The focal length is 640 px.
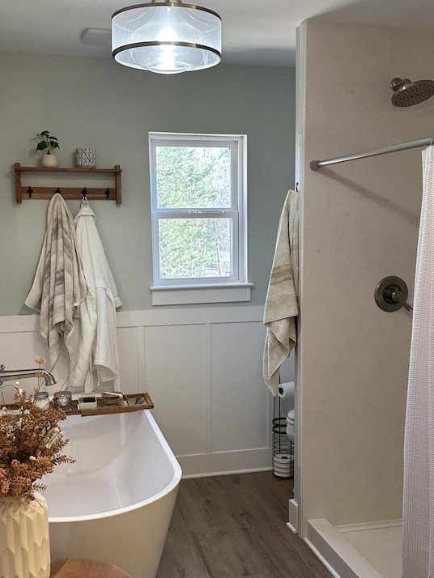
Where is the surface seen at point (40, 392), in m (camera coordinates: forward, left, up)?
(3.33, 0.93, -0.54)

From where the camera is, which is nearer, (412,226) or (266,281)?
(412,226)

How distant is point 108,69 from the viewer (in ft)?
11.8

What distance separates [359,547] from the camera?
9.74 feet

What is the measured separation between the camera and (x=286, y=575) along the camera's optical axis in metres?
2.79

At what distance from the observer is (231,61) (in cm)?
371

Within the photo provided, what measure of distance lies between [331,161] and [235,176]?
3.89ft

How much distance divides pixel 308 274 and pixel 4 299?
1.71 m

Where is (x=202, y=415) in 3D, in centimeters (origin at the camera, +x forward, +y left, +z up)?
(392, 9, -78)

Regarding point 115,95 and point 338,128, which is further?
point 115,95

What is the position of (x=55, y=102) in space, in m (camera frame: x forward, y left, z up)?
(3.55, 0.89, 1.03)

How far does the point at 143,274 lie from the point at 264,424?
122cm

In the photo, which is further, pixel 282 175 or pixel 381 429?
pixel 282 175

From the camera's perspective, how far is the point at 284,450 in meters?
4.00

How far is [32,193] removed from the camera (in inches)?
139

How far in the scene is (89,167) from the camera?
3530mm

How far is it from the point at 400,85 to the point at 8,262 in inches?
87.3

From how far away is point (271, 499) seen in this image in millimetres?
3597

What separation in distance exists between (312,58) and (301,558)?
90.6 inches

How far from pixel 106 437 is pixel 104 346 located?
1.72 feet

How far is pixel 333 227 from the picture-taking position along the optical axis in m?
3.04
